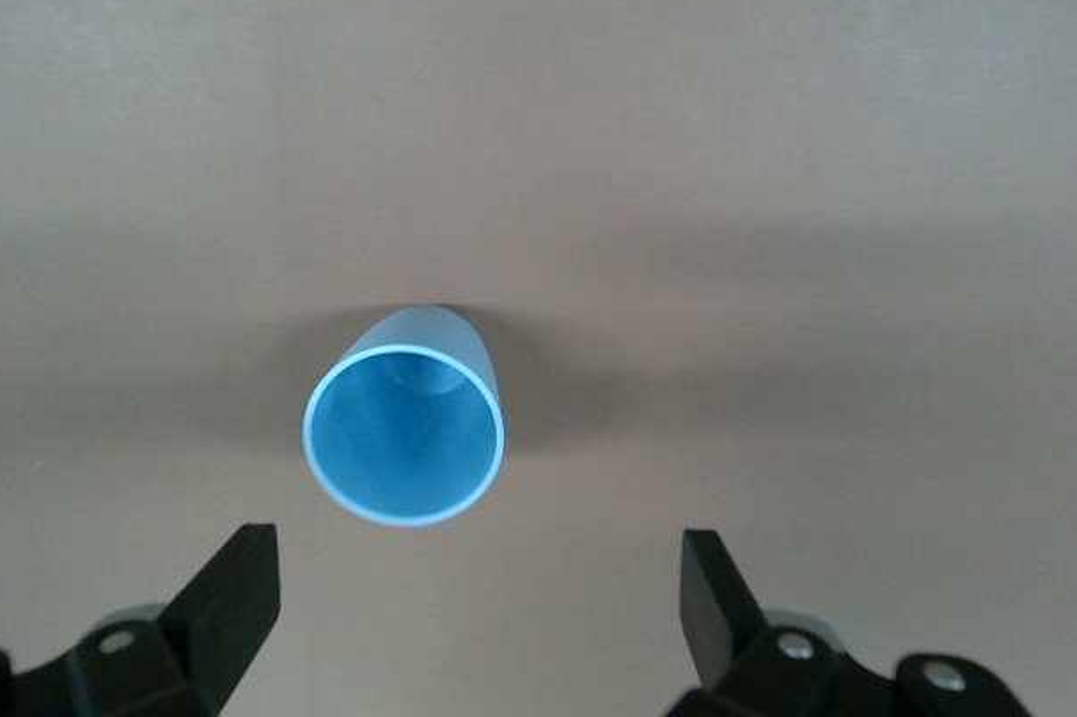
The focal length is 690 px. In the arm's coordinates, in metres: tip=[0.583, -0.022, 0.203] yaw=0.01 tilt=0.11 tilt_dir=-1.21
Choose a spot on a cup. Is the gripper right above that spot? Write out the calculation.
Cup: pixel (403, 423)
Spot straight below the gripper: (490, 382)
Offset right in the picture ≈ -0.045 m
Offset up in the picture ≈ -0.045 m
Picture right, in the arm's axes = (cos(yaw), sin(yaw)) = (cos(0.01), sin(0.01)) = (1.000, 0.010)
Picture up, in the arm's axes = (-sin(yaw), cos(yaw)) = (-0.010, 1.000)
Move = offset right × picture right + offset up × picture up = -0.045 × (1.000, 0.010) + (-0.045) × (-0.010, 1.000) = (-0.045, -0.045) m
New position = tip + move = (0.583, -0.022) + (-0.045, -0.045) = (0.538, -0.067) m
Distance to move = √((-0.045)² + (-0.045)²) = 0.064 m
Lined up (within 0.02 m)? 0.064 ≥ 0.02, so no
